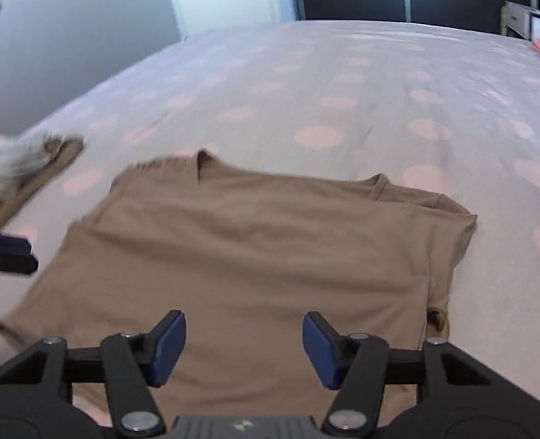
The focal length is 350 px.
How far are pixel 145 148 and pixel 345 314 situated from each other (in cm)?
42.5

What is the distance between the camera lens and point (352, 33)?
1232 millimetres

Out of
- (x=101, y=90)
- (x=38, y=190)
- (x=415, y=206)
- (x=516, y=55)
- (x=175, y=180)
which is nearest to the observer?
(x=415, y=206)

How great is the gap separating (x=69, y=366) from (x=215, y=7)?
113.78 inches

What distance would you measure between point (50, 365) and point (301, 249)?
0.905ft

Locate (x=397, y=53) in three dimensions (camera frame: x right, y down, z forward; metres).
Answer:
(0.401, -0.518, 0.971)

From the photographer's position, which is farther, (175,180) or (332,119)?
(332,119)

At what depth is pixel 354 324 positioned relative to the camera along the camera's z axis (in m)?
0.27

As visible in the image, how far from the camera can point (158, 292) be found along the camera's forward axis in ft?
0.99

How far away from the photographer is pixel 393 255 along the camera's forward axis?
312 millimetres

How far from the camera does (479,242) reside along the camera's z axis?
0.33 m

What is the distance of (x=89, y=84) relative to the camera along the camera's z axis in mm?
1864

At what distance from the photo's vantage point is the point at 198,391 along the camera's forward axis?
23.0cm

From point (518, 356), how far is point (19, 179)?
2.337 feet

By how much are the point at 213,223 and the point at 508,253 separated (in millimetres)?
317

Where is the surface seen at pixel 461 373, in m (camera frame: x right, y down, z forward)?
(0.049, 0.038, 0.075)

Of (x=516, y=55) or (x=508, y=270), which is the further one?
(x=516, y=55)

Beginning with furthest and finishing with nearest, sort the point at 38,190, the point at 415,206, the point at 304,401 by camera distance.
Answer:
1. the point at 38,190
2. the point at 415,206
3. the point at 304,401

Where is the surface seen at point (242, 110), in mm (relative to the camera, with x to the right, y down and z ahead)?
(-48, -201, 635)

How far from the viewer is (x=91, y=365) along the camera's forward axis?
80 mm

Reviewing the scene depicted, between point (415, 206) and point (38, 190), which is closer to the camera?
point (415, 206)

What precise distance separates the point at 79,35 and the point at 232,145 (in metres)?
1.86

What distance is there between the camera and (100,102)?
0.82 m
